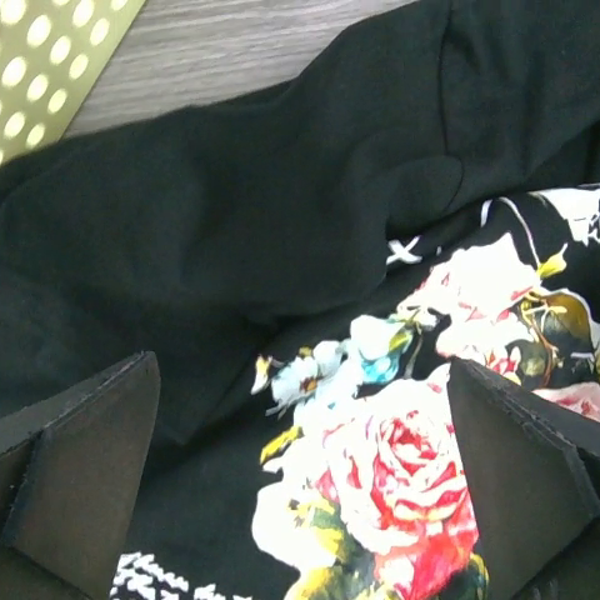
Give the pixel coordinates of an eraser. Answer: I can't spot any eraser.
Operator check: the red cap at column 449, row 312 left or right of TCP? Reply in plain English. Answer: This image doesn't seem to have a red cap in it.
